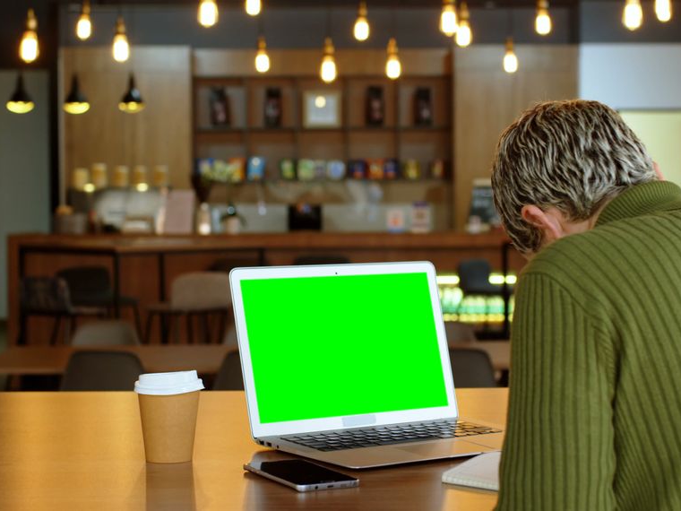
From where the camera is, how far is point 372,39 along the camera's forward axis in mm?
10542

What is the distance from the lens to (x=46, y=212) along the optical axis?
11393 millimetres

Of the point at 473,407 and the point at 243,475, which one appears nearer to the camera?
the point at 243,475

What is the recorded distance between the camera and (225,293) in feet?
21.2

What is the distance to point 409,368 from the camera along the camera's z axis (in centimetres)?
200

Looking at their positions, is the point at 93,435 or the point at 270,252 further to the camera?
the point at 270,252

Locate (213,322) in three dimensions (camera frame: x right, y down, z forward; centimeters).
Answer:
(-96, 50, 790)

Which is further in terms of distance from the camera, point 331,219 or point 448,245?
point 331,219

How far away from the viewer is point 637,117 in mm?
10175

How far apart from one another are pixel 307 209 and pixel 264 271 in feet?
27.7

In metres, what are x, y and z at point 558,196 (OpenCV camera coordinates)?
(0.29, -0.08, 1.37)

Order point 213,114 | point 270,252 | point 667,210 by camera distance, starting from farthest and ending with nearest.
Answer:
point 213,114 > point 270,252 > point 667,210

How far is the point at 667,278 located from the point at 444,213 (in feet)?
31.0

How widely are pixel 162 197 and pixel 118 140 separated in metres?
0.77

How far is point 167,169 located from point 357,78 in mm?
2128

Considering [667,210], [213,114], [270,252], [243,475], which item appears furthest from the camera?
[213,114]

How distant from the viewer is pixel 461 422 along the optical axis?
6.65 feet

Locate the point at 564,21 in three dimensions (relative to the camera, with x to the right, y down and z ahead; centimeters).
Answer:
(225, -235, 1038)

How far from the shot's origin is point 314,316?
1.94 metres

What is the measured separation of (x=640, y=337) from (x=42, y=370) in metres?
3.32

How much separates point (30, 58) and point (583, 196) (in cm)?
527

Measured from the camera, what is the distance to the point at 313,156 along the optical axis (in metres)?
10.7

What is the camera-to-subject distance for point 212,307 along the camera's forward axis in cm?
651
